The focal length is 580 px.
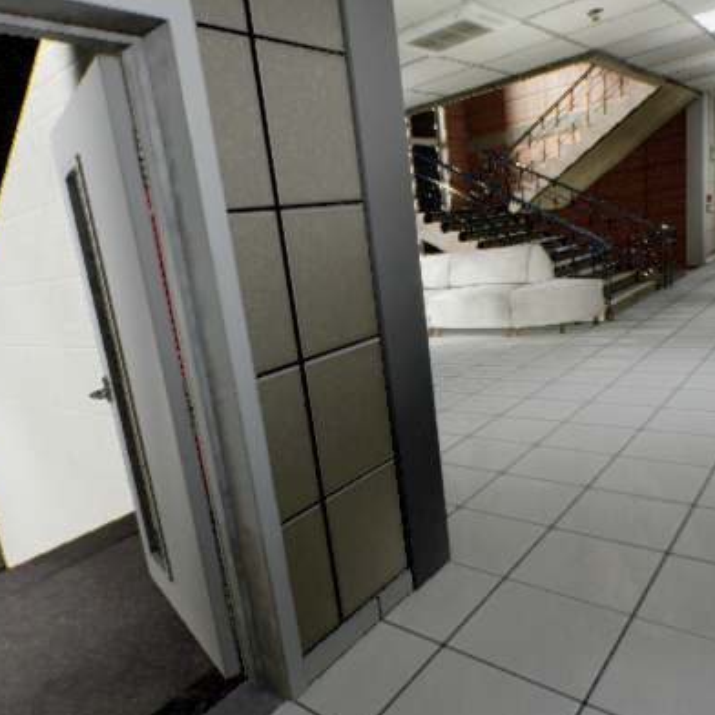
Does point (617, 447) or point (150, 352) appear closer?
point (150, 352)

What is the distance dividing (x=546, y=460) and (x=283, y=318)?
2.39 metres

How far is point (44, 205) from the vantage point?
395 centimetres

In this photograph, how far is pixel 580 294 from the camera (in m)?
7.34

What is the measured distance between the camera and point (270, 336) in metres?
1.85

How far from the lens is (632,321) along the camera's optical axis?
300 inches

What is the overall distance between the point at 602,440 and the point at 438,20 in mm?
3889

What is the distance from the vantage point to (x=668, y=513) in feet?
9.41

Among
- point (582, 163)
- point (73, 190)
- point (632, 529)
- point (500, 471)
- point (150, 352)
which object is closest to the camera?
point (150, 352)

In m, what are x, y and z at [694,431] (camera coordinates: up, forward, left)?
(-0.48, 3.84, -2.14)

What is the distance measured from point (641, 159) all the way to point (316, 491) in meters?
13.0

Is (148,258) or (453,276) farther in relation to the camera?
(453,276)

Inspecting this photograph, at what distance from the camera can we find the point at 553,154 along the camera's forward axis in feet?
45.0

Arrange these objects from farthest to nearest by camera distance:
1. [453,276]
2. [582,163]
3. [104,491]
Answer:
[582,163] > [453,276] > [104,491]

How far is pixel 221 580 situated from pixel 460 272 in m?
7.10

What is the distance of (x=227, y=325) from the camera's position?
1680 millimetres

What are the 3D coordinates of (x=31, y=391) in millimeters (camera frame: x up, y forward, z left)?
(-302, 4935, 2851)

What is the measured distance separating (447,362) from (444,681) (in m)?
4.93

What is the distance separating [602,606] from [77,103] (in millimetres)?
2614

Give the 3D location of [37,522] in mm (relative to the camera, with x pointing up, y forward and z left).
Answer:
(-1686, 5703, 3264)

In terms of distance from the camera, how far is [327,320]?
2.05 m

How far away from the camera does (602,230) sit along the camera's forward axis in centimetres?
1343

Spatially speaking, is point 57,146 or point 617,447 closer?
point 57,146
